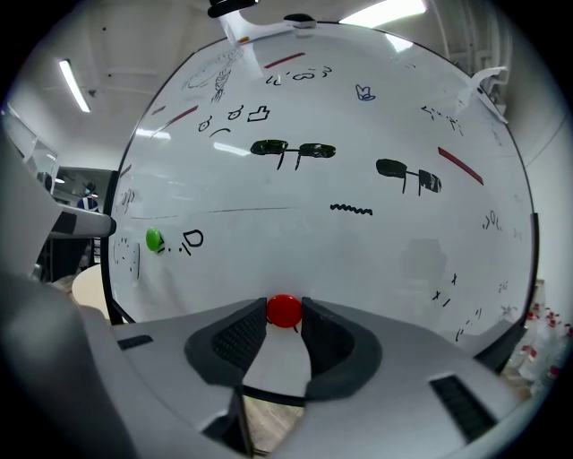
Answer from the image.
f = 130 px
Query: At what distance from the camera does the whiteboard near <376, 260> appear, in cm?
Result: 9.6 cm.
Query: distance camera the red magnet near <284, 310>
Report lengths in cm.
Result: 10.5 cm.
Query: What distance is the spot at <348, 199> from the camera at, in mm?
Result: 103 mm.
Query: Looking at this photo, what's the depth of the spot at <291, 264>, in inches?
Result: 4.2 in.
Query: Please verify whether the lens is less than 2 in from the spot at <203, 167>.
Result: No.
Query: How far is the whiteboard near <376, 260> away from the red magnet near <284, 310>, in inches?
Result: 3.4 in.
